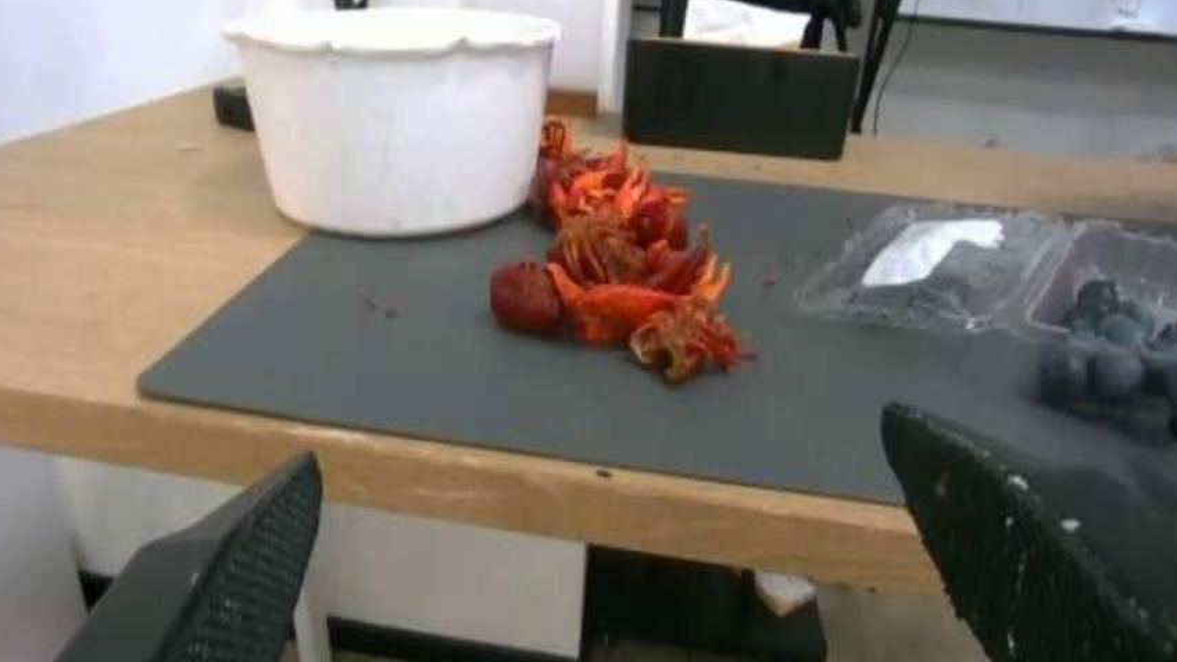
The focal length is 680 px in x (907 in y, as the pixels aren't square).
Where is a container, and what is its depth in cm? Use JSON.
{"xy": [396, 115], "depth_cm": 38.6}
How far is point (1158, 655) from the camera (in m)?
0.064
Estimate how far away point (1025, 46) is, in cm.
243.2
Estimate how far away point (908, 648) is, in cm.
128.4
